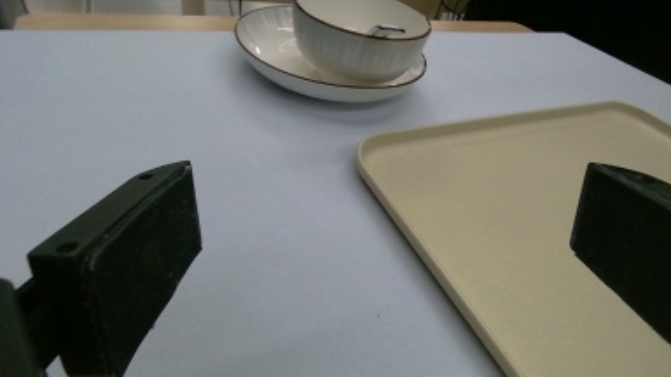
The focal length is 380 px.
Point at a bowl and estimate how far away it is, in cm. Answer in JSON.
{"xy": [369, 47], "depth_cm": 27.6}
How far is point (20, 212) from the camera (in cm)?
19.1
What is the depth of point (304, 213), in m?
0.226
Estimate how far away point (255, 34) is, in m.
0.365
